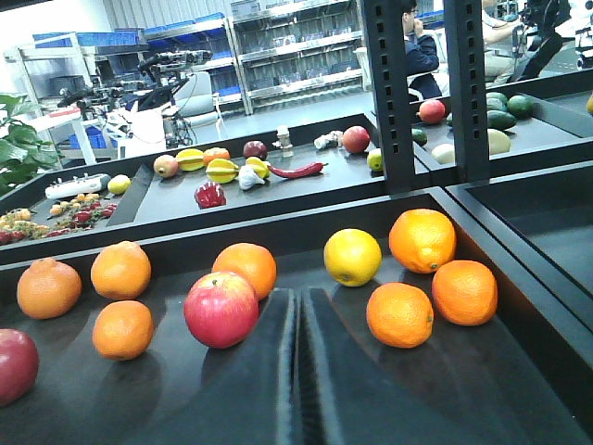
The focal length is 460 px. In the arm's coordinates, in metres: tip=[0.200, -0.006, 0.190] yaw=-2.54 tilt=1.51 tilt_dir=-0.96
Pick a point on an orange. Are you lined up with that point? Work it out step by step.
Orange: at (464, 285)
Spot straight below the gripper: below the picture
Offset right in the picture ≈ 0.164 m
Offset up in the picture ≈ 0.341 m
Picture right, in the arm's axes = (cos(yaw), sin(yaw)) = (cos(-2.54), sin(-2.54)) = (-0.824, -0.566)
Picture up, in the arm's axes = (-sin(yaw), cos(yaw)) = (0.566, -0.824)
Move = offset right · picture right + offset up · picture up = 0.164 · (-0.824, -0.566) + 0.341 · (0.566, -0.824) = (0.058, -0.374) m
Target = tip + move = (0.200, -0.006) + (0.058, -0.374) = (0.258, -0.380) m
Length of the move = √(0.058² + (-0.374)²) = 0.378 m
Lined up (within 0.02 m)? 0.378 ≥ 0.02, so no
